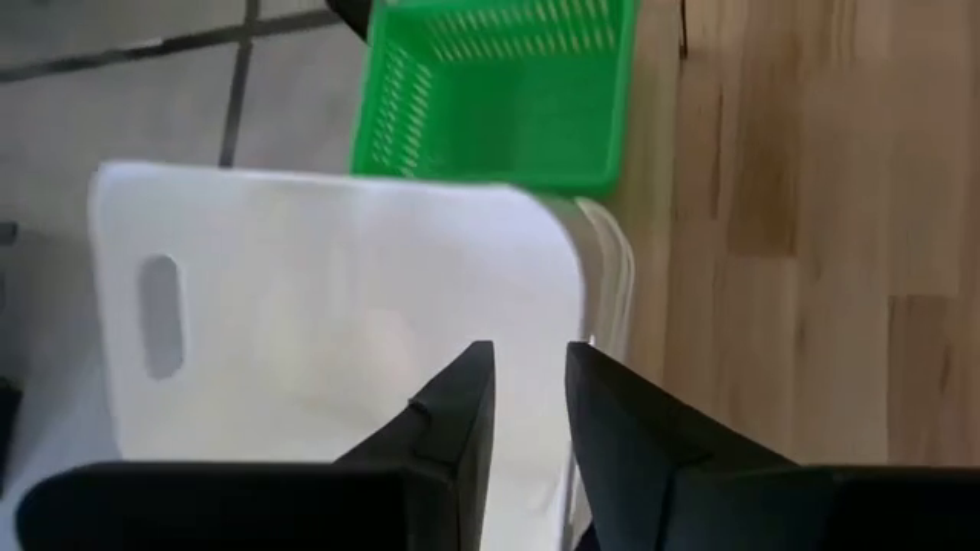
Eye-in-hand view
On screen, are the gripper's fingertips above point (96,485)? yes
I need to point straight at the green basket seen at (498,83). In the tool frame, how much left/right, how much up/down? left 0.8 cm and up 6.8 cm
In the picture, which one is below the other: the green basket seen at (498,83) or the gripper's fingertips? the gripper's fingertips
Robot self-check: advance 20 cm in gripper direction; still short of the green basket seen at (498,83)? yes
